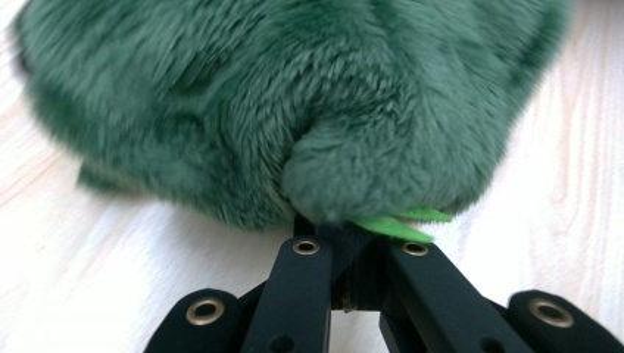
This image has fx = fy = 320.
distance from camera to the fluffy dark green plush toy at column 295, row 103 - 7.4 cm
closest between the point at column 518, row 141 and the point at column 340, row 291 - the point at column 340, row 291
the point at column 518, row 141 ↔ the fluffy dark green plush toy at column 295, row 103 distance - 12.0 cm
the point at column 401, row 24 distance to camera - 7.6 cm
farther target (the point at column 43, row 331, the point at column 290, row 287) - the point at column 43, row 331
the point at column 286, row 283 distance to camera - 6.2 cm
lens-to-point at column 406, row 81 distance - 7.5 cm
